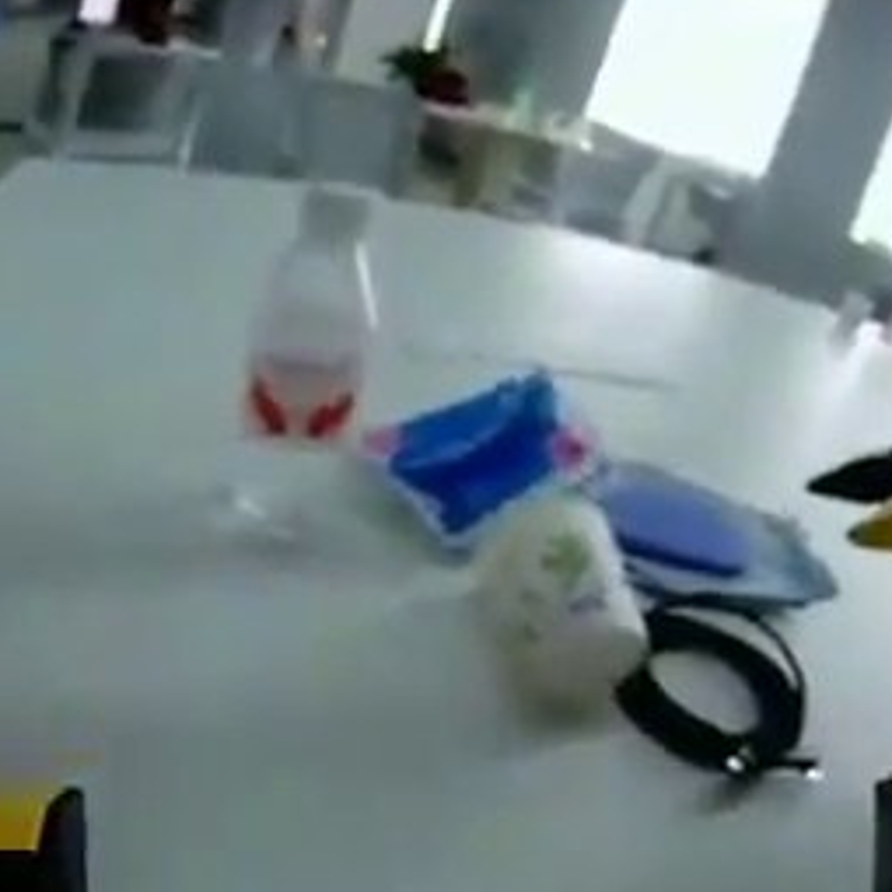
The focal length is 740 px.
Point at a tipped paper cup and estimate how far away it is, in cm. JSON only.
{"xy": [550, 596], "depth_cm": 31.8}
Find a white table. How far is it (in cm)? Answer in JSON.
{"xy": [316, 844], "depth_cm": 23.8}
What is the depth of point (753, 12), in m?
3.033
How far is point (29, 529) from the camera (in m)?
0.322
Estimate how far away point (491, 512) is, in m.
0.416
